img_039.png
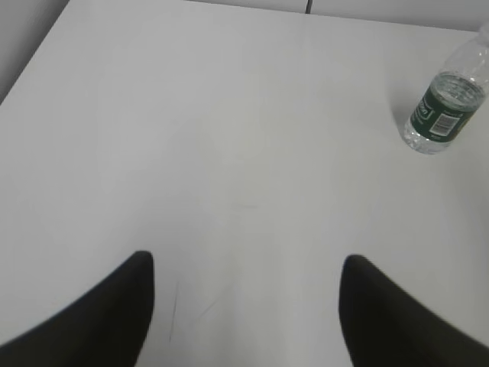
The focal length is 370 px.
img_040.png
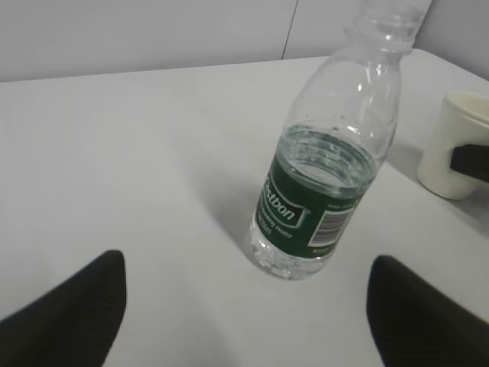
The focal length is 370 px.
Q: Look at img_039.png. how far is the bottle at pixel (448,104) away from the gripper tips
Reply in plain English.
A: Around 38.4 centimeters, I'd say.
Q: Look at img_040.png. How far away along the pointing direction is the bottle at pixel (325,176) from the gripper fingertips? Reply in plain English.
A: Approximately 8.6 centimeters.
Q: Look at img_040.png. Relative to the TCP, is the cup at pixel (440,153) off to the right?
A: Yep
